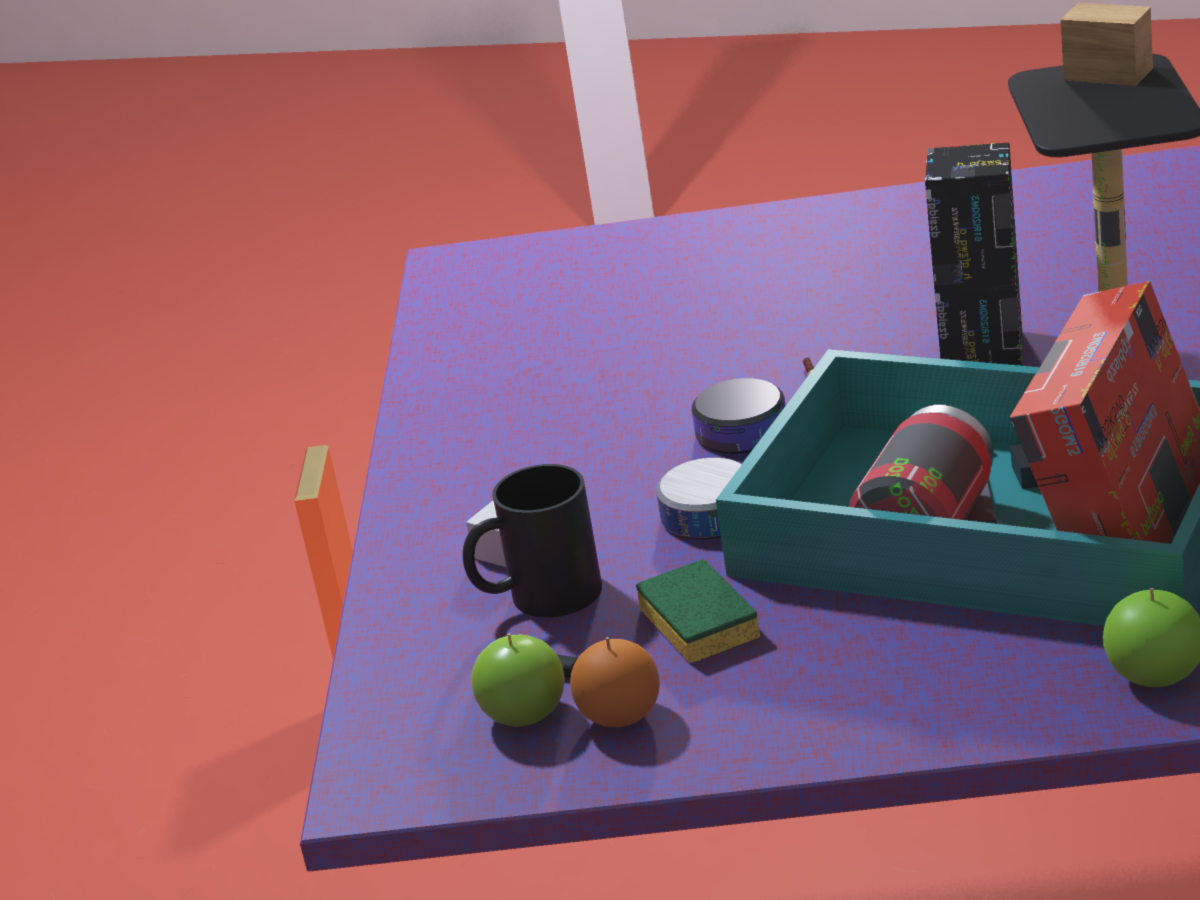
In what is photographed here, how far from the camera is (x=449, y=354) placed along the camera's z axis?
243.5 cm

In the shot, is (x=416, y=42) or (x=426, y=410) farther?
(x=416, y=42)

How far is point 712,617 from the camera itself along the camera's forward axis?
1.908 m

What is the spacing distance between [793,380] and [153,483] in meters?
2.091

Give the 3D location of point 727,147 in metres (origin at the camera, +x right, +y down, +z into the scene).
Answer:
(0.266, -0.631, 5.048)

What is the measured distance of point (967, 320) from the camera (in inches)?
87.49

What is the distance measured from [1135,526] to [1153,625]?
119 millimetres

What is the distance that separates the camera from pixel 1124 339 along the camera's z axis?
74.57 inches

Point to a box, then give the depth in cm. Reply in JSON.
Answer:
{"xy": [974, 253], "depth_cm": 218.7}

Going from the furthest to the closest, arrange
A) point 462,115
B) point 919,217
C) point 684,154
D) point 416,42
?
point 416,42, point 462,115, point 684,154, point 919,217

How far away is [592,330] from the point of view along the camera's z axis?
2.434 m

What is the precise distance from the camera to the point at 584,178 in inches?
197.51

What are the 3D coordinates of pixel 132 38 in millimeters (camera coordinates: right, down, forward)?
(-1174, -1034, 6080)

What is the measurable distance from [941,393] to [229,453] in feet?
7.472

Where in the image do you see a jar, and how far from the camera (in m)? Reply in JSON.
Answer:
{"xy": [930, 466], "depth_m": 1.933}

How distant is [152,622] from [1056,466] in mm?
2189

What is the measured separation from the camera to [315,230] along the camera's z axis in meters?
4.987

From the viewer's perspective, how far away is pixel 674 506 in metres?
2.051
